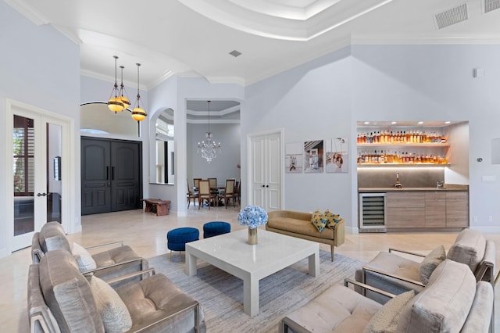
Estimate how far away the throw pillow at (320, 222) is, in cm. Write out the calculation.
Opposite edges: (319, 209), (319, 232)
True size ≈ 34.9 cm
Size in the image = 232 - 209 = 23 px
Focal length ≈ 240 px
Depth = focal length · true size / size in the image = 240 · 34.9 / 23 = 364.2 cm
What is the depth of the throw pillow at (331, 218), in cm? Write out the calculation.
Opposite edges: (329, 209), (329, 228)
True size ≈ 28.3 cm
Size in the image = 228 - 209 = 19 px
Depth = focal length · true size / size in the image = 240 · 28.3 / 19 = 357.5 cm
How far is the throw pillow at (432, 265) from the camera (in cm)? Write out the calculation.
Opposite edges: (444, 246), (420, 278)
True size ≈ 33.0 cm
Size in the image = √((444 - 420)² + (278 - 246)²) = 40 px
Depth = focal length · true size / size in the image = 240 · 33.0 / 40 = 198.0 cm
